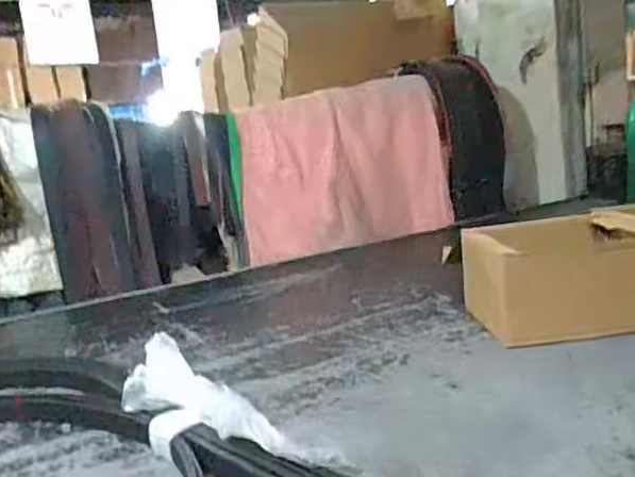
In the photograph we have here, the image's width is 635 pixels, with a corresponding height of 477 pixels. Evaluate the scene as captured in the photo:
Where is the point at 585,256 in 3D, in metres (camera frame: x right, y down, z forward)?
(0.348, 0.023, 0.832)

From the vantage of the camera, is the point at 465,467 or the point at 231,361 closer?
the point at 465,467

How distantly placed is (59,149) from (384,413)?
1030mm

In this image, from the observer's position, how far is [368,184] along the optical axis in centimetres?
171.2

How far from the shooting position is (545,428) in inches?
25.29

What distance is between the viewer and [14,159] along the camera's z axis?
4.521 ft

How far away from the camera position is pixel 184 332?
3.504 ft

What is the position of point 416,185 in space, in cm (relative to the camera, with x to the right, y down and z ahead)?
(26.9, -14.3, 174.3)

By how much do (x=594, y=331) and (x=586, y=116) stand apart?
1.121m

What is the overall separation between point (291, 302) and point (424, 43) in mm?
1314

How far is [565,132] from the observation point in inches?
73.70

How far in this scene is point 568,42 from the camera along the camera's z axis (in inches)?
71.51

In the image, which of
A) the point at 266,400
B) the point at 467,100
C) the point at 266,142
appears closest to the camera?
the point at 266,400

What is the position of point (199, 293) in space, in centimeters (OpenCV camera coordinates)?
(-24.1, 11.2, 130.6)

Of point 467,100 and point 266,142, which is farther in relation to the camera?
point 467,100

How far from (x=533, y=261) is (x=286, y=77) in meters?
1.234

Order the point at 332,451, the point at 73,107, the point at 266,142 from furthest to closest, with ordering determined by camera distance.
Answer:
the point at 266,142 → the point at 73,107 → the point at 332,451

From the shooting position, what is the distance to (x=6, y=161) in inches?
53.82

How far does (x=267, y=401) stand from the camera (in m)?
0.774

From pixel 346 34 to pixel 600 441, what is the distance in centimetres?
159.9

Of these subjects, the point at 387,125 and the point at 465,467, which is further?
the point at 387,125

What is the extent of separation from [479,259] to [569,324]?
155 mm

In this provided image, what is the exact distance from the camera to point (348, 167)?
170.7 centimetres
